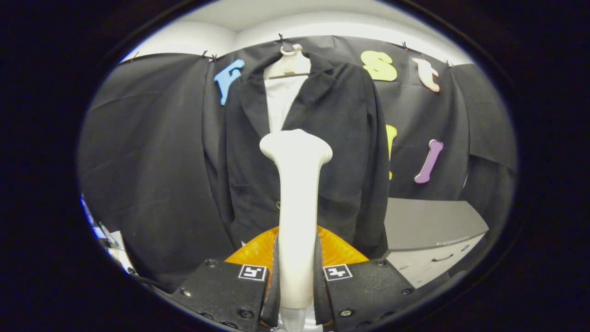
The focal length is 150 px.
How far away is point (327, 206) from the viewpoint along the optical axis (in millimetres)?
315

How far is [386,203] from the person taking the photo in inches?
12.01

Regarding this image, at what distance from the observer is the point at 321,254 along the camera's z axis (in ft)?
0.28

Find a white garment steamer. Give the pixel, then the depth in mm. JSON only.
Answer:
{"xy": [297, 193], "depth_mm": 127}

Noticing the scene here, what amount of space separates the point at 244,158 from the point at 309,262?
12.87 inches

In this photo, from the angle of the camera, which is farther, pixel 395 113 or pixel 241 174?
pixel 395 113

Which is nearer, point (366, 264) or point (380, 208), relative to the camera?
point (366, 264)

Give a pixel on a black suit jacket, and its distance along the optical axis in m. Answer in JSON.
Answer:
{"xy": [341, 138], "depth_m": 0.297}

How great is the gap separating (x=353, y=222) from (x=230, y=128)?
42.0 cm

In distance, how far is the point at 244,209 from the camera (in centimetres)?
38.5

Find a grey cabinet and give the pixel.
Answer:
(427,226)

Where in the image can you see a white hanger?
[289,64]

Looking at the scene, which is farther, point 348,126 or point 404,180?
point 404,180

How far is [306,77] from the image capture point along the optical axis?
303 mm

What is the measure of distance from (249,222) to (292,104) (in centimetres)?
37.7

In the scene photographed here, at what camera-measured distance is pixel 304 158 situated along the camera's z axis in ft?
0.48

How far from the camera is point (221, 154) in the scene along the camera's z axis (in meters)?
0.42

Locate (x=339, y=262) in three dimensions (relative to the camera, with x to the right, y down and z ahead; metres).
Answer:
(0.027, 0.072, 0.077)

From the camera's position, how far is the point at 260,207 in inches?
14.40

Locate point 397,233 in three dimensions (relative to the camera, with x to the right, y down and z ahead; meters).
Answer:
(0.262, 0.200, 0.291)

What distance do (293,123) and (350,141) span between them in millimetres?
127
